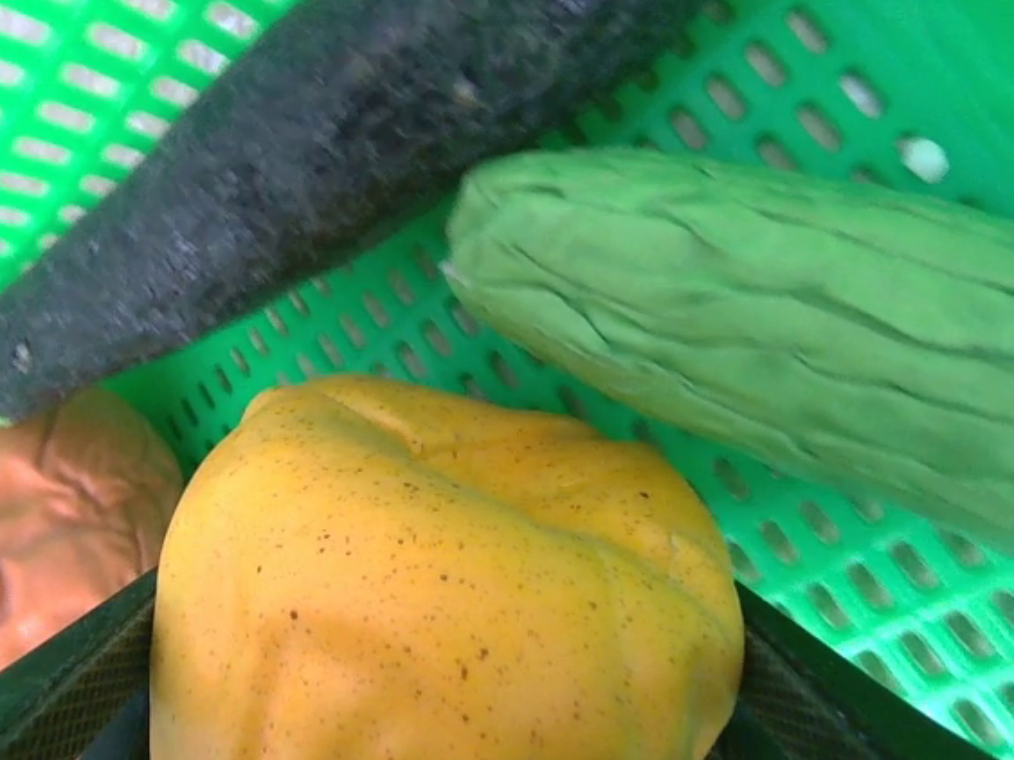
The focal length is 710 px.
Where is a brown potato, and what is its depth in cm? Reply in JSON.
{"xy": [6, 533], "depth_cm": 11.7}
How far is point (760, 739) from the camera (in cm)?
7.7
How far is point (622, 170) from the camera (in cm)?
8.2
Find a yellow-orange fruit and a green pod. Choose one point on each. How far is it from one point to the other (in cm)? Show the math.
Yellow-orange fruit: pixel (438, 606), depth: about 6.6 cm
Green pod: pixel (762, 317), depth: about 7.5 cm
Difference across the image: about 4.4 cm
Depth difference = 7.5 - 6.6 = 0.9 cm
Straight-line distance = sqrt(difference across the image^2 + depth difference^2) = sqrt(4.4^2 + 0.9^2) = 4.5 cm
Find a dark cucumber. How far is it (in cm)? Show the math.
Position in the image: (312, 137)
Edges: (268, 31), (393, 219)
Size in the image = sqrt((393 - 268)^2 + (219 - 31)^2) = 226 px
Physical size: about 2.8 cm
Depth = focal length * physical size / size in the image = 710 * 2.8 / 226 = 8.8 cm
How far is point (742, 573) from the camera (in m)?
0.111
